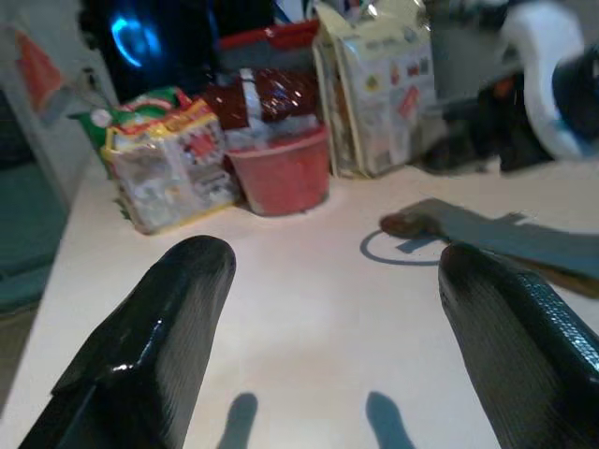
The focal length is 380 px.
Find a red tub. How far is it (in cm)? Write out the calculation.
Position in the image: (284, 177)
Edges: (244, 187), (328, 164)
Apparent size = √((328 - 244)² + (187 - 164)²) = 87 px
True size ≈ 10.4 cm
Depth = focal length × true size / apparent size = 380 × 10.4 / 87 = 45.4 cm
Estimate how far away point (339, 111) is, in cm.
49.8
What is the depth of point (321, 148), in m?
0.440
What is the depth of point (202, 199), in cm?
50.1
